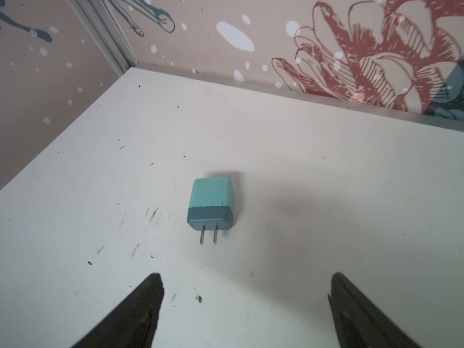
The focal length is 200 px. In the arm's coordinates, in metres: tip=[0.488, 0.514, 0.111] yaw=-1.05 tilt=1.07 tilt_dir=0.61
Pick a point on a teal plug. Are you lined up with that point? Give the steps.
Teal plug: at (210, 204)
Spot straight below the gripper: (260, 295)
Gap right in the image ≈ -0.042 m
Gap up in the image ≈ 0.069 m
Image right, in the arm's axes = (cos(yaw), sin(yaw)) = (cos(-1.05), sin(-1.05)) = (0.498, -0.867)
Image up, in the arm's axes = (-sin(yaw), cos(yaw)) = (0.867, 0.498)
Move = gap right × image right + gap up × image up = -0.042 × (0.498, -0.867) + 0.069 × (0.867, 0.498) = (0.039, 0.071) m
Goal = tip + move = (0.488, 0.514) + (0.039, 0.071) = (0.527, 0.585) m
Distance to move = √(0.039² + 0.071²) = 0.081 m
Lined up (within 0.02 m)? 0.081 ≥ 0.02, so no
